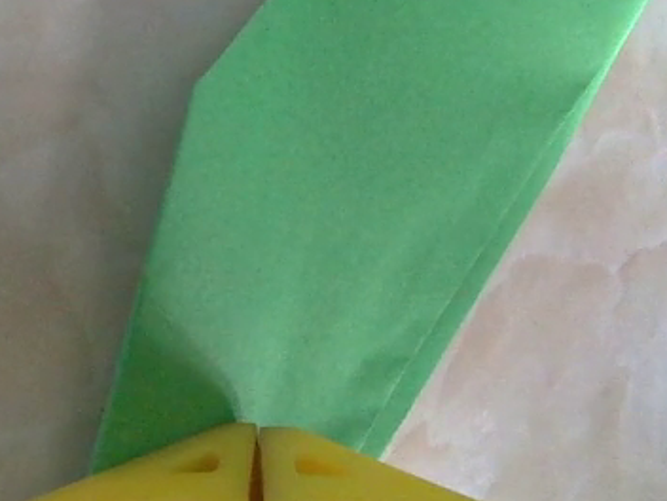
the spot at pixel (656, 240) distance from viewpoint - 6 inches
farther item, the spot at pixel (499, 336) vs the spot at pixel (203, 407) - The spot at pixel (499, 336)
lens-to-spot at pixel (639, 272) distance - 6 inches
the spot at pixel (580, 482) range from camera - 6 inches
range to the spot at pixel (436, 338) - 4 inches
